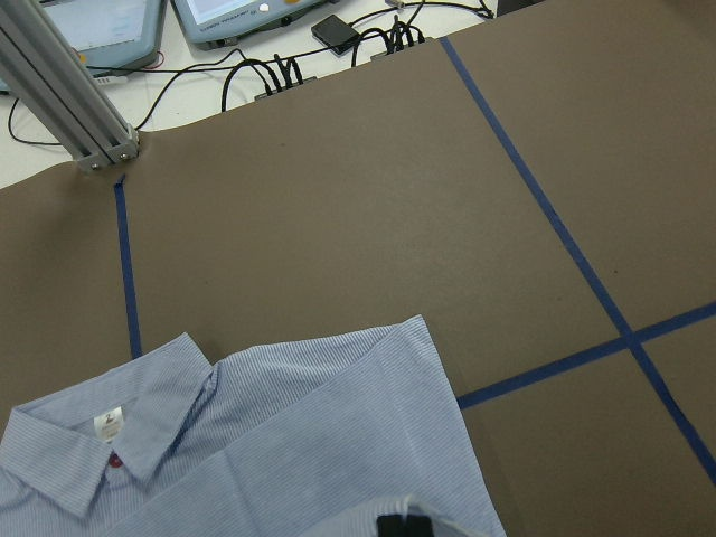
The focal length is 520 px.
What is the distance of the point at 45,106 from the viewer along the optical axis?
0.495 meters

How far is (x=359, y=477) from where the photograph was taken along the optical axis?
0.386m

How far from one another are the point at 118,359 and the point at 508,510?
34.9 centimetres

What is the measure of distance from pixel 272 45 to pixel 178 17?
0.651 feet

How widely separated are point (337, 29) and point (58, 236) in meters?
0.493

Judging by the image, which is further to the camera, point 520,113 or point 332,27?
point 332,27

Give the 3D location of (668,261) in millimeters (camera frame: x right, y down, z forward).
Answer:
(261, -5, 436)

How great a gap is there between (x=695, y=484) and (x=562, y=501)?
3.59 inches

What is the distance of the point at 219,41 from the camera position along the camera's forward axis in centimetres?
80.6

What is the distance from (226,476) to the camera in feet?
1.312

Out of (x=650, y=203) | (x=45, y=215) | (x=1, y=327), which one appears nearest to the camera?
(x=650, y=203)

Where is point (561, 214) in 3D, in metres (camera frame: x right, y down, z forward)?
(0.184, -0.048, 0.472)

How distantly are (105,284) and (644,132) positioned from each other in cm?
54.6

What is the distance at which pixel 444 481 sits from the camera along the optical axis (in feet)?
1.231

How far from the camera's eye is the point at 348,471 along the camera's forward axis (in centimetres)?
38.9

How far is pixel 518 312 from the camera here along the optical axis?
43.3cm

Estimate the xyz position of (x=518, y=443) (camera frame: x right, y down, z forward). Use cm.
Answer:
(11.8, 13.1, 38.4)

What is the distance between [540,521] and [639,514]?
0.066m

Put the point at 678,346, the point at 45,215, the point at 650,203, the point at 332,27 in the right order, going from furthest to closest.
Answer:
1. the point at 332,27
2. the point at 45,215
3. the point at 650,203
4. the point at 678,346

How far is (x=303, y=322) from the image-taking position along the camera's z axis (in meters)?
0.457

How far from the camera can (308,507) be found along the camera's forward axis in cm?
38.0

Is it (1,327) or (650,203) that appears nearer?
(650,203)
